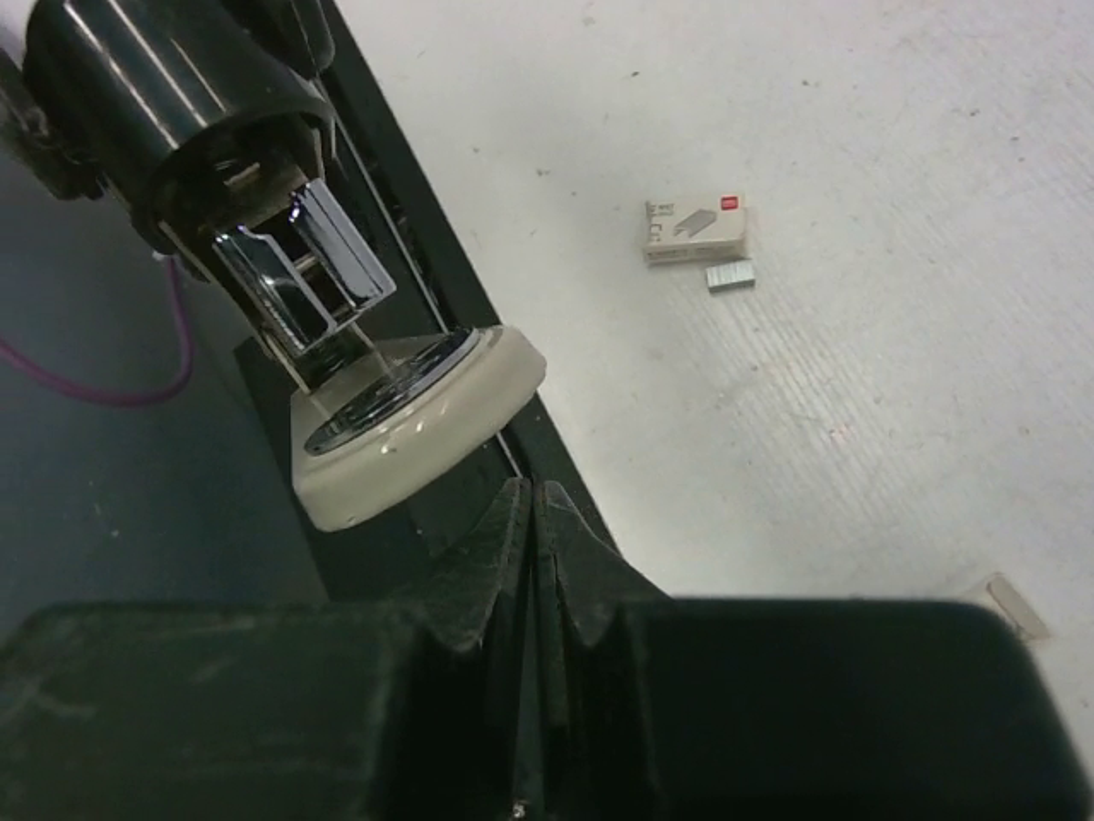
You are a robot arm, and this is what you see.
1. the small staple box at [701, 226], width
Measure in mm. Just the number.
34
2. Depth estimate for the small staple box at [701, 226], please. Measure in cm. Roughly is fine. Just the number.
35
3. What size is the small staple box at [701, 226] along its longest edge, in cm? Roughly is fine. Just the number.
5
